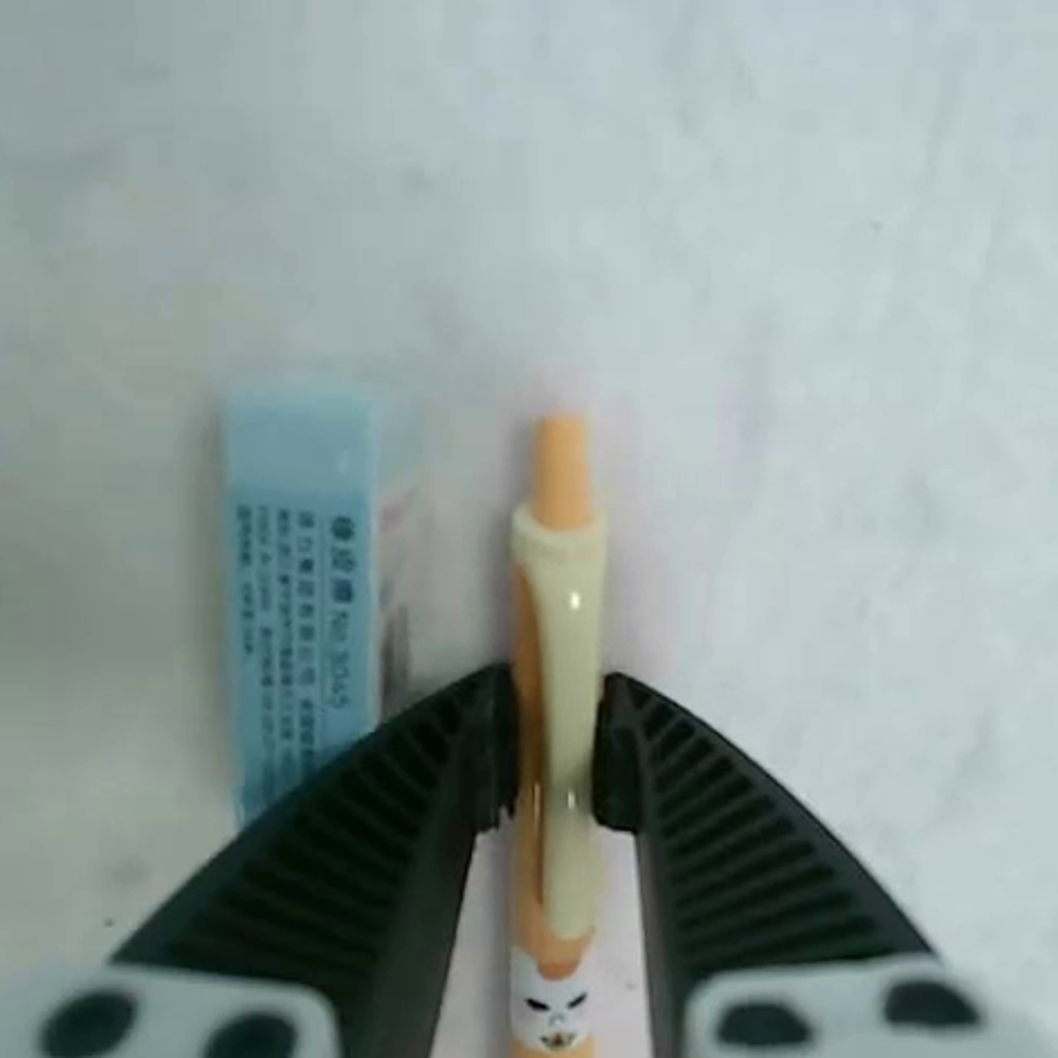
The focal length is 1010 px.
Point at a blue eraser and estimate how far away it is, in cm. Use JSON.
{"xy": [311, 589], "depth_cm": 12.0}
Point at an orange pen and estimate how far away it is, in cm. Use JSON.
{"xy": [558, 627], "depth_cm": 13.1}
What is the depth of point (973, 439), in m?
0.126
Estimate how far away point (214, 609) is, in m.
0.136
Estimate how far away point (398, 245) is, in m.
0.121
